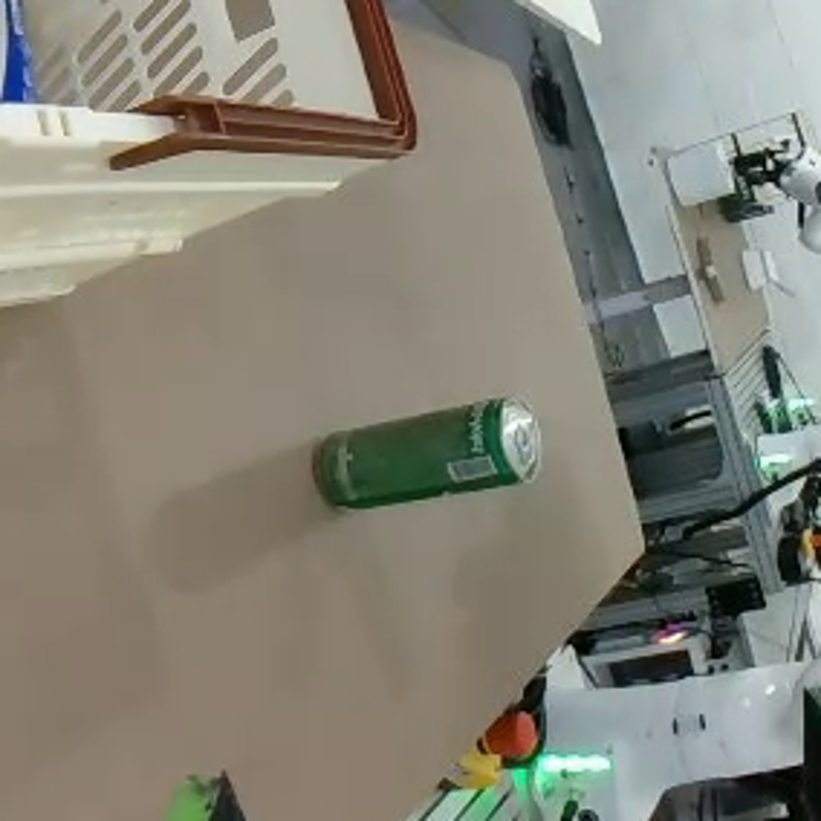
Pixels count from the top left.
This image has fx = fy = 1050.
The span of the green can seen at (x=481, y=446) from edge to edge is two inches.
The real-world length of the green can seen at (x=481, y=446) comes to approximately six inches.
